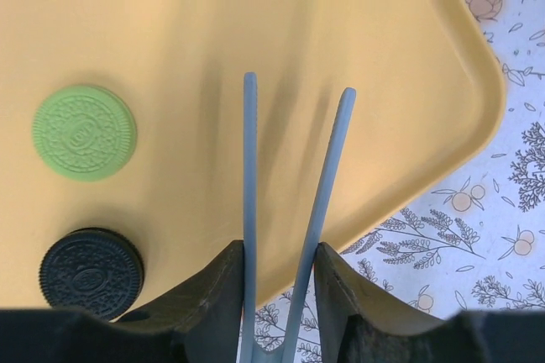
A puck slides from the yellow tray seen at (167,52) horizontally toward the right border of the image. Will it go over the image's central vertical line?
Yes
If someone viewed this photo upside down, would the black cookie seen at (91,266) look higher than the green cookie seen at (83,122) to them?
Yes
